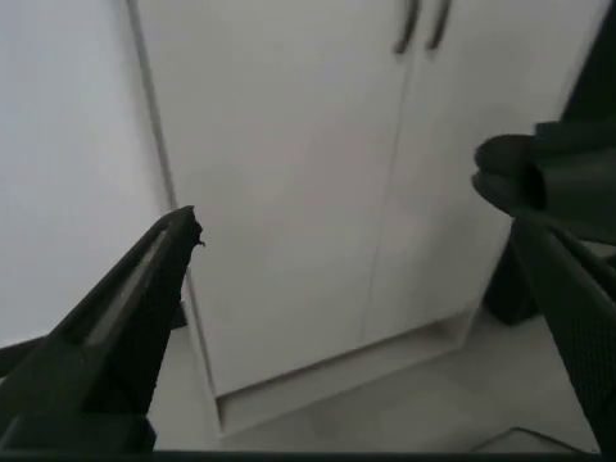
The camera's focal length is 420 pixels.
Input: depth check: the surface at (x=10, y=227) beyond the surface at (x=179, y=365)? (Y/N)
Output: N
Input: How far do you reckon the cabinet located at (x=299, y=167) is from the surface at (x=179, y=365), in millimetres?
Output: 490
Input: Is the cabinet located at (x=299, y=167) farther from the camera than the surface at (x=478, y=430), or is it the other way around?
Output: surface at (x=478, y=430)
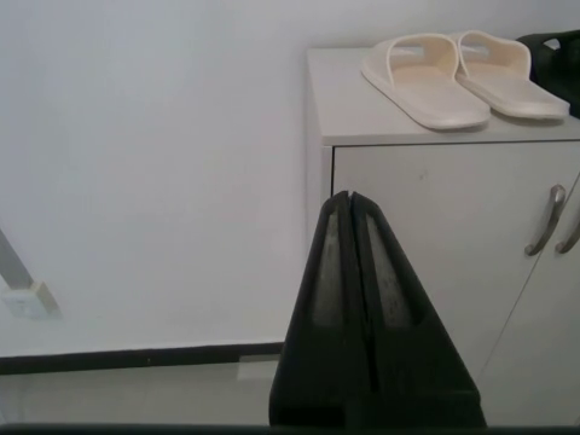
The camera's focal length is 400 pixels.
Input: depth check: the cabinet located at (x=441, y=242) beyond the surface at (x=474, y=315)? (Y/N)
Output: N
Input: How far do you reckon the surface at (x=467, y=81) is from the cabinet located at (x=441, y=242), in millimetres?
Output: 153
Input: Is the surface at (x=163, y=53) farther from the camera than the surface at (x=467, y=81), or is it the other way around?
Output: surface at (x=163, y=53)
